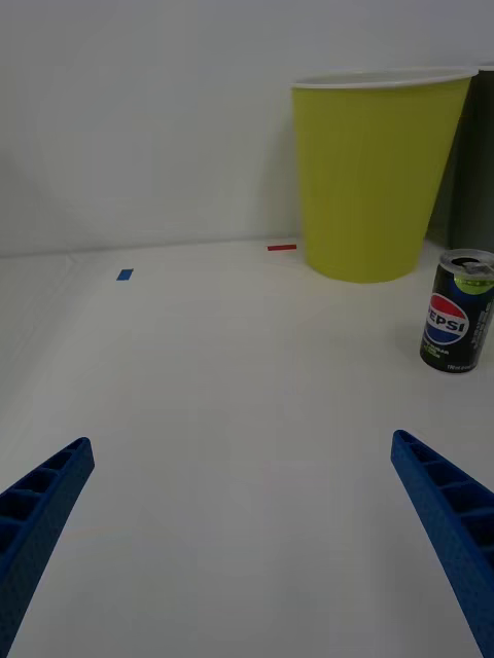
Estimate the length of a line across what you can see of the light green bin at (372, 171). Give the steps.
True span ≈ 27.4 cm
Edge pixels: (383, 72), (397, 277)
Span in the image = √((397 − 383)² + (277 − 72)²) = 205 px
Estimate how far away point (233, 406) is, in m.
0.36
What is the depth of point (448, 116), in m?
0.42
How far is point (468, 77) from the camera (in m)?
0.41
